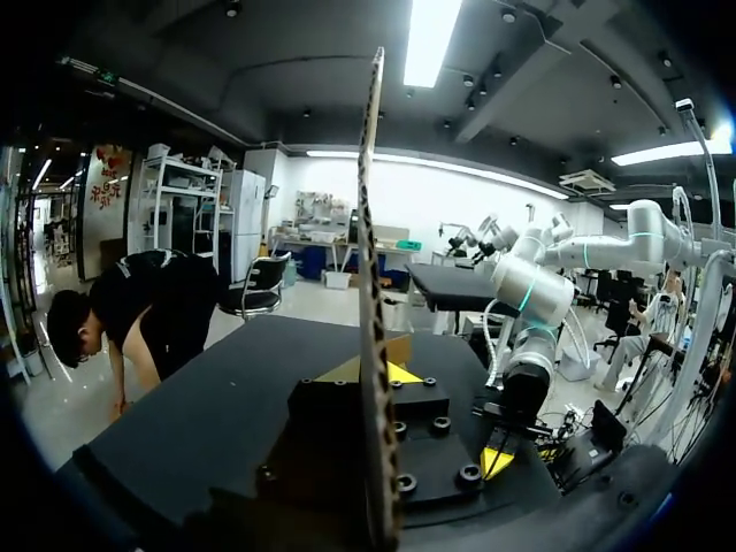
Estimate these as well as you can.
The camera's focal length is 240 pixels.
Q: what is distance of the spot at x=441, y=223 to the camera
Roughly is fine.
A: 4.55 meters
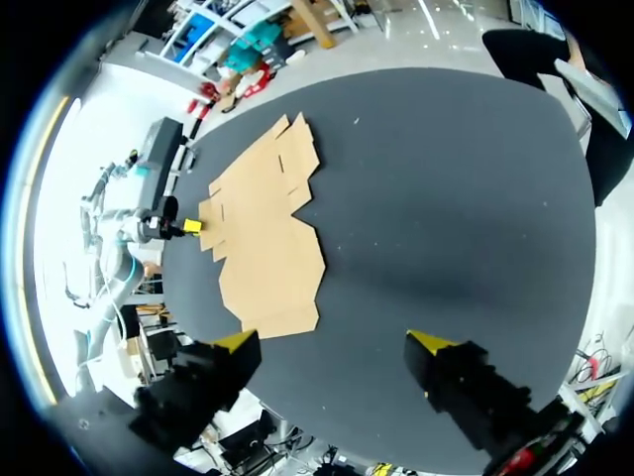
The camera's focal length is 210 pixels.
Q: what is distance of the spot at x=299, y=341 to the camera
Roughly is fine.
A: 0.31 meters
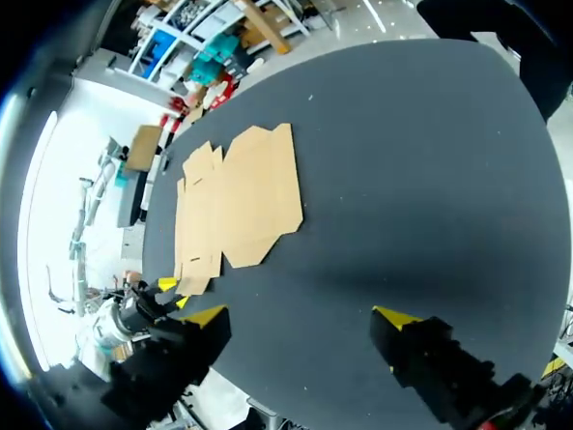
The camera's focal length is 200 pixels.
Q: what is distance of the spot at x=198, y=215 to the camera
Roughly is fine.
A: 0.44 meters
